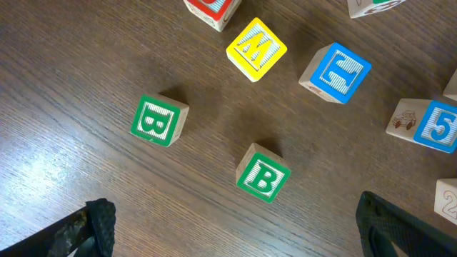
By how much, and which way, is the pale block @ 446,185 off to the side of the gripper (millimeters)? right by 176 mm
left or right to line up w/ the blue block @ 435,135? right
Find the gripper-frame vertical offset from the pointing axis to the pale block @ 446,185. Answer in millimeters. down by 50 mm
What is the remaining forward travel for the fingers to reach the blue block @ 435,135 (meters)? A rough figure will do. approximately 0.07 m
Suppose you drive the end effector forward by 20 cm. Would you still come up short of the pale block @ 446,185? nope
